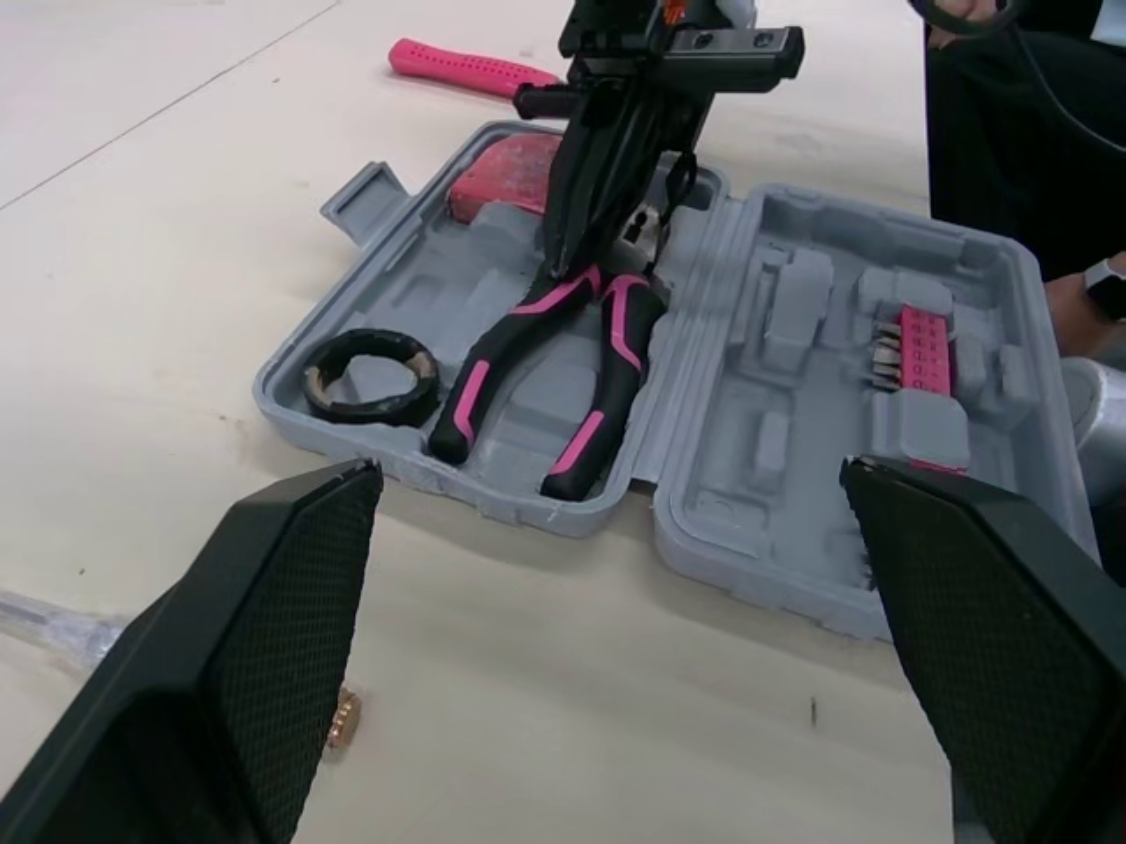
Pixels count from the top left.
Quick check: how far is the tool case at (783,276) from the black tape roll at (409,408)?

152 mm

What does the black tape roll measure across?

42 mm

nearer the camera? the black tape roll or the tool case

the black tape roll

